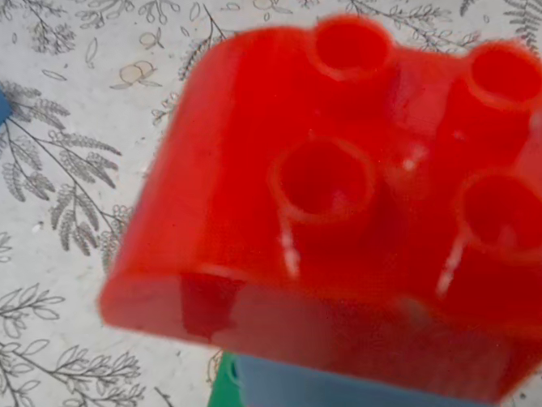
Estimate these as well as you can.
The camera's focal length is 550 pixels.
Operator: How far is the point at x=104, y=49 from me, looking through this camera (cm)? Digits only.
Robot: 24.0
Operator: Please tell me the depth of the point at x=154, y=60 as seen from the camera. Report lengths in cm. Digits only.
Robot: 23.7
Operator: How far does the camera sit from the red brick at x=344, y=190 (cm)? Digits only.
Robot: 5.1
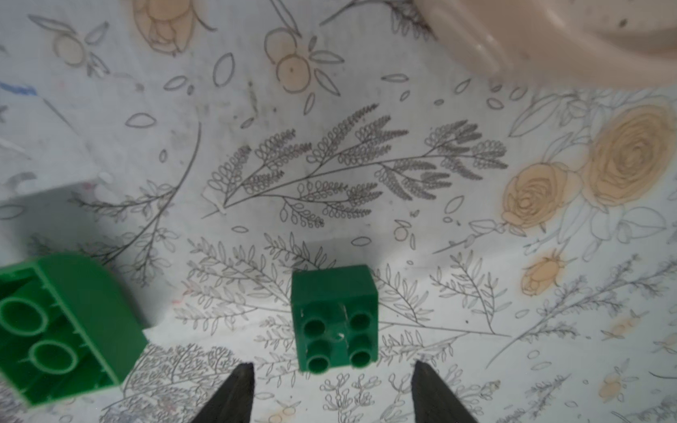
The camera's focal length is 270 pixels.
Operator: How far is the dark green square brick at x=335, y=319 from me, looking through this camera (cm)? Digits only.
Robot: 9.5
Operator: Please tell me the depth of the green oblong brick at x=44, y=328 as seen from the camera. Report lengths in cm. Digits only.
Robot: 8.2
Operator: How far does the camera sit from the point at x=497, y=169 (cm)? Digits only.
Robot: 10.9
